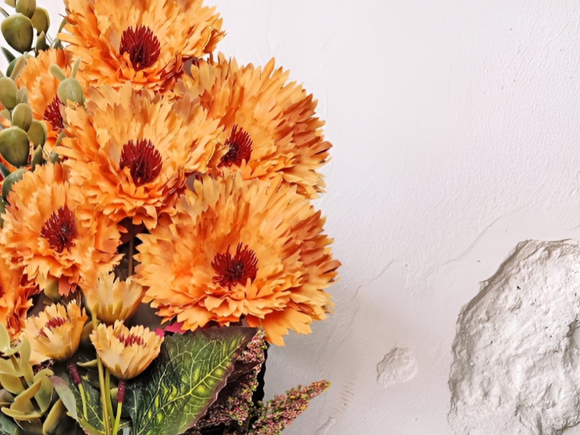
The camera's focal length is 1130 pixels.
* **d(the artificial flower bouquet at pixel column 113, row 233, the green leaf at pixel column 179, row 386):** 12.4cm.
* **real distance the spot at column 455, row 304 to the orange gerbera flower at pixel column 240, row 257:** 42.0cm.
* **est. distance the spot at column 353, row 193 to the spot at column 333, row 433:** 26.0cm.
